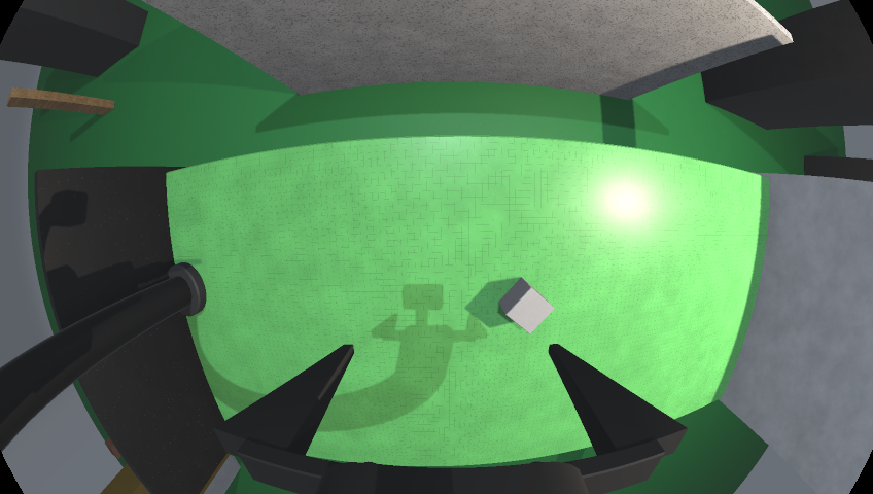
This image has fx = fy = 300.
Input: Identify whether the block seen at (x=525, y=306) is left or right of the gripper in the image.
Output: right
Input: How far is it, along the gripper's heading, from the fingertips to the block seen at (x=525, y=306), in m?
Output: about 0.212 m
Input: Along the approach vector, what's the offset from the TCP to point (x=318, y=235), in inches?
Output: about 9.7 in
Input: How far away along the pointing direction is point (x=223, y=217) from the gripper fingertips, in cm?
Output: about 24.1 cm
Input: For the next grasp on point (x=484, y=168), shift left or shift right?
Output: right
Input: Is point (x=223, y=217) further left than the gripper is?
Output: yes
